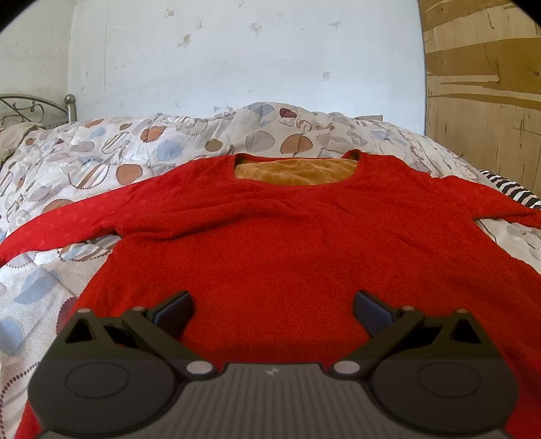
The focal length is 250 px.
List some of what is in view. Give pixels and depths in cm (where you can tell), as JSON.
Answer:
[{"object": "wooden wardrobe panel", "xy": [484, 84]}, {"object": "red long-sleeved sweater", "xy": [271, 243], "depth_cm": 18.6}, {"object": "patterned quilt", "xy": [101, 159], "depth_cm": 42.2}]

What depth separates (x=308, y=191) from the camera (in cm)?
25.7

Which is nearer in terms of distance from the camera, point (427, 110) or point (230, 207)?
point (230, 207)

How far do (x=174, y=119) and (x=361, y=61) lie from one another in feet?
3.622

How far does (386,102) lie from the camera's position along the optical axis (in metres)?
1.142

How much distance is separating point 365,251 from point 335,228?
1.38 inches

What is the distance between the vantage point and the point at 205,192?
26.8 cm

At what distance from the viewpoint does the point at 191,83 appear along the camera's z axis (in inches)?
45.70

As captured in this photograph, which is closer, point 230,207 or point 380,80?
point 230,207

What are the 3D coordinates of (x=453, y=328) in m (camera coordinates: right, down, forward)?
(0.065, 0.034, 0.068)

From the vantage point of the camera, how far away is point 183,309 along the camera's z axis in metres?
0.119

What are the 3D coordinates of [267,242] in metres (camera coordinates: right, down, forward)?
(-0.004, 0.007, 0.187)

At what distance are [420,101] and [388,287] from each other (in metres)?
1.465

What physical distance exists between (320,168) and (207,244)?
19.2 cm

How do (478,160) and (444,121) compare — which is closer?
(478,160)

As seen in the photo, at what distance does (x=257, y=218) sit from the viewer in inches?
8.64

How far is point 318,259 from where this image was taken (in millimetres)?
165

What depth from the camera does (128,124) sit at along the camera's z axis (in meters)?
0.526
